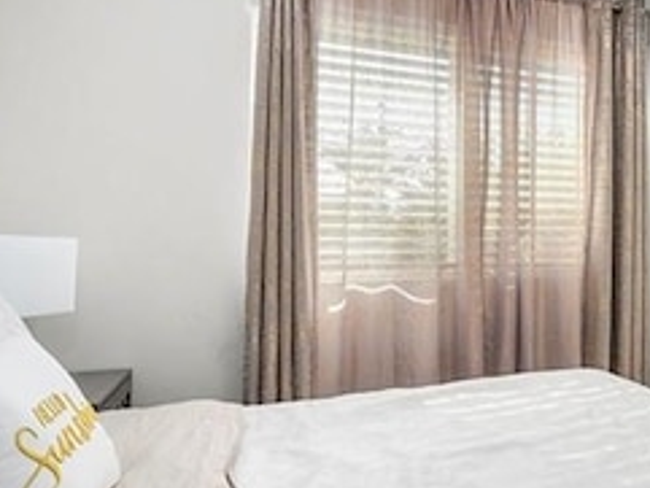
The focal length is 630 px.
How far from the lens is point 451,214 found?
3.03m

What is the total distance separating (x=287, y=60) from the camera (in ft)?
9.56

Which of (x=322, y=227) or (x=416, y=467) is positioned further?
(x=322, y=227)

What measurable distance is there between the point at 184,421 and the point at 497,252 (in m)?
1.72

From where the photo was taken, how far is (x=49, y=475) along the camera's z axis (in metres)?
1.25

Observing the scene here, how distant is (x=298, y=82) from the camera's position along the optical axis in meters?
2.90

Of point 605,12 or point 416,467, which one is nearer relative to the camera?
point 416,467

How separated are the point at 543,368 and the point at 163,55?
7.39 ft

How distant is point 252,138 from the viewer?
118 inches

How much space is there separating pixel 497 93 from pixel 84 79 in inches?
68.6

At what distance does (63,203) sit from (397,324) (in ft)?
4.70

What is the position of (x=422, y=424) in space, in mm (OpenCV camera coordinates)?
(294, 514, 1814)

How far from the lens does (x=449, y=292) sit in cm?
306

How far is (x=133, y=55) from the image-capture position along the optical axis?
2.98 meters

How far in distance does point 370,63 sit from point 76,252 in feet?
4.58

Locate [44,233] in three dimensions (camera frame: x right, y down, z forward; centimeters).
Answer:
(-99, -5, 296)

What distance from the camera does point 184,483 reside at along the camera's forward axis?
4.72 feet

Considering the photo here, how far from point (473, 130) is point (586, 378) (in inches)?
55.2

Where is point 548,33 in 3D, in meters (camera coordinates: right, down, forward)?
(1.16, -1.10, 3.06)

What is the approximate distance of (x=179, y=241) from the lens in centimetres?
303
